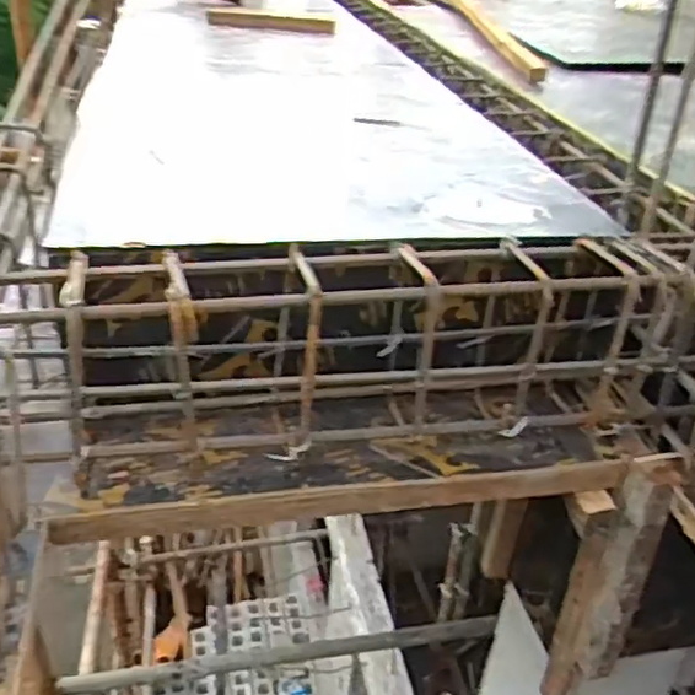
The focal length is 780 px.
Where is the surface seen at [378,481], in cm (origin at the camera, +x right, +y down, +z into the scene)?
(4.3, 18.5, 108.0)

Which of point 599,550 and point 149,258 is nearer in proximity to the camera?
point 149,258

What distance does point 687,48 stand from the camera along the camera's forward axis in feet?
4.036

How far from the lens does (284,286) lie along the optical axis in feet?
3.574

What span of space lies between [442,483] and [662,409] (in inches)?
15.65

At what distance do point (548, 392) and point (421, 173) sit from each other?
426 millimetres

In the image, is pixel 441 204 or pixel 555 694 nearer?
pixel 441 204

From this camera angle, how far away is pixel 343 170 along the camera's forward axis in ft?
4.525

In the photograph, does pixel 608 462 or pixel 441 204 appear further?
pixel 441 204

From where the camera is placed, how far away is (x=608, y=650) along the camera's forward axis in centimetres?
133.4

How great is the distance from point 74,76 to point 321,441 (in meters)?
1.944

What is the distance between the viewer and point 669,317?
116.6cm

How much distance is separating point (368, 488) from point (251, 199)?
0.486 metres

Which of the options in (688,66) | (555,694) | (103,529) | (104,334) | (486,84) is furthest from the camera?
(486,84)

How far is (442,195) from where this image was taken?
1292 mm

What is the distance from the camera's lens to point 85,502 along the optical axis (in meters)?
1.011

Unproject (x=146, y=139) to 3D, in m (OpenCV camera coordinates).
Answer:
(-0.376, -0.389, 1.464)

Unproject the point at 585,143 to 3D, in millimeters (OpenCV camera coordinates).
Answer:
(527, -454, 1735)

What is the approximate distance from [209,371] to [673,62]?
898 millimetres

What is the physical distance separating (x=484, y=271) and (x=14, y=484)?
720 millimetres

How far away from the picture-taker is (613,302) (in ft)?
3.961

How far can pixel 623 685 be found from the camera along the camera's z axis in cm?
152.3

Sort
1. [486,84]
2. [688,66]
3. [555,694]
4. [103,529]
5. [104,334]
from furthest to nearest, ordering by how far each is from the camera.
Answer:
[486,84], [555,694], [688,66], [104,334], [103,529]
